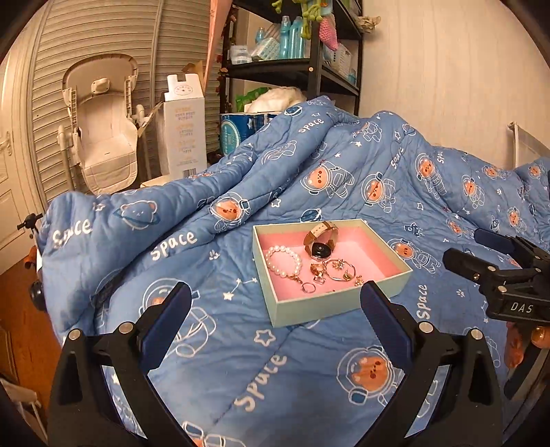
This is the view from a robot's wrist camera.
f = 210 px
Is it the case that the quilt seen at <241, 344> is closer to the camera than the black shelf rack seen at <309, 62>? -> Yes
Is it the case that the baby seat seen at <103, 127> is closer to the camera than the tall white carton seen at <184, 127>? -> No
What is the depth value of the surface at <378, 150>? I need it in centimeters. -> It's roughly 42.5 cm from the lens.
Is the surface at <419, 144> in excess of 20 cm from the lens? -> Yes
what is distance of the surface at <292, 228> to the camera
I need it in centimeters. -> The camera is 33.4 cm from the surface at <292, 228>.
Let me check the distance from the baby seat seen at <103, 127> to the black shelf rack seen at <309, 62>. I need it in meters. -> About 1.118 m apart.
